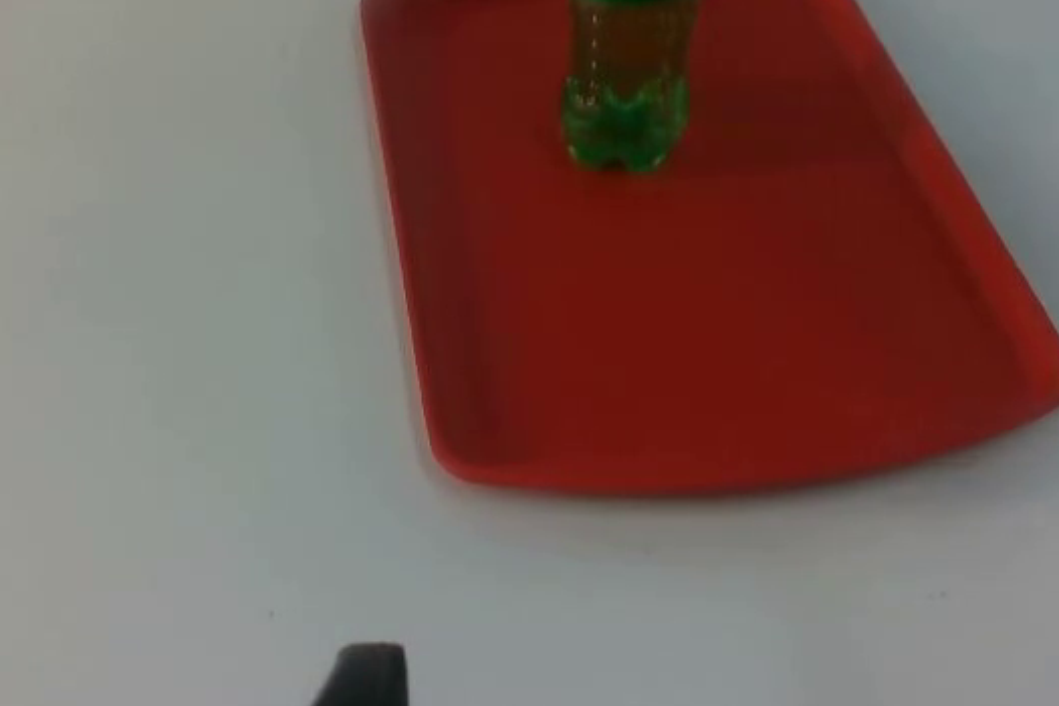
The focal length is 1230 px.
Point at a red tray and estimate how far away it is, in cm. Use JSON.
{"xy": [801, 305], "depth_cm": 52.7}
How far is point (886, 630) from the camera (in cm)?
43.2
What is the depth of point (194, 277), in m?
0.553
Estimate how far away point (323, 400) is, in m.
0.505
